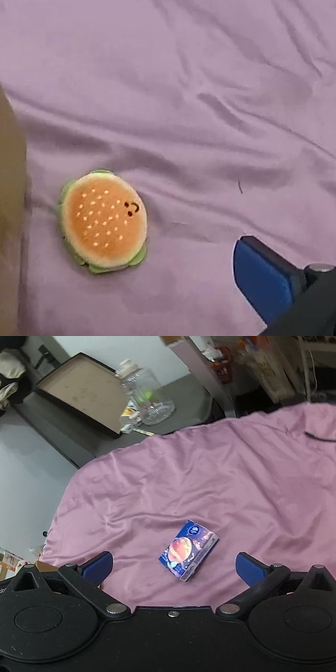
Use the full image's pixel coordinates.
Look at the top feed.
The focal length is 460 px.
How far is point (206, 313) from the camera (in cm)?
24.4
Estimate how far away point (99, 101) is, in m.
0.32
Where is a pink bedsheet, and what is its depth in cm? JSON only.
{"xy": [207, 68], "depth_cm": 33.6}
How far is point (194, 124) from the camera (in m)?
0.31
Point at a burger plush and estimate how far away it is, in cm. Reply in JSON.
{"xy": [104, 222], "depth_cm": 24.9}
